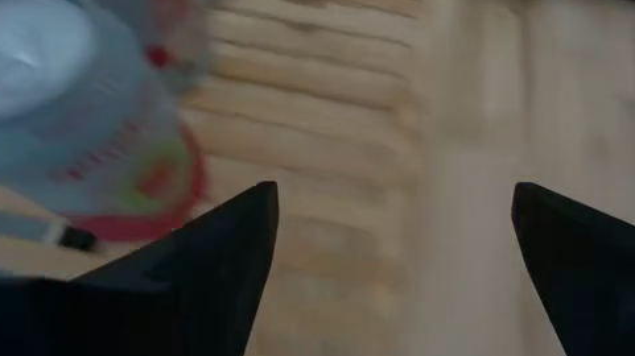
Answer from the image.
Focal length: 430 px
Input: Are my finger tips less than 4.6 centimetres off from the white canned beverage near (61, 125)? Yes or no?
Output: no
